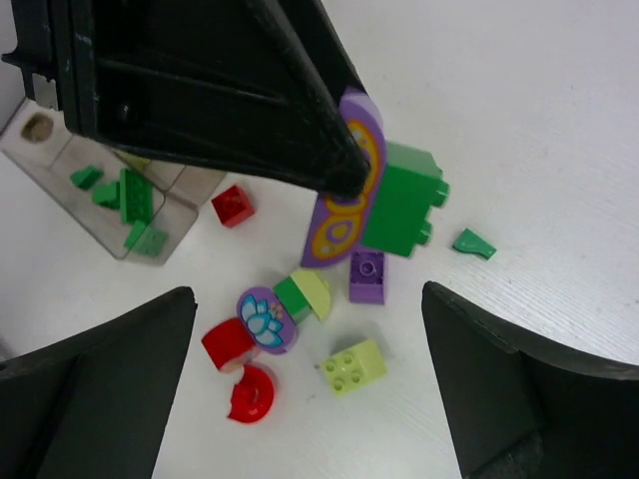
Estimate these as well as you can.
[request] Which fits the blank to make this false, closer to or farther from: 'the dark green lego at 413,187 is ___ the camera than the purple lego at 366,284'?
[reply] farther from
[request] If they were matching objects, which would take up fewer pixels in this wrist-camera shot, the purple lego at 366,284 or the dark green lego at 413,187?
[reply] the purple lego
